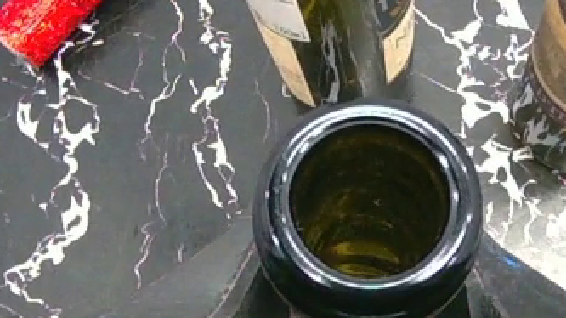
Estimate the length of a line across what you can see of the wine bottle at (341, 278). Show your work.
True size ≈ 2.7 cm
Endpoints: (271, 278), (464, 278)
Size in pixels = 464 - 271 = 193 px
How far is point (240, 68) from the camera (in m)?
0.416
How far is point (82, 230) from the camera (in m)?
0.387
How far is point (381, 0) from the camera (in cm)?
25.8
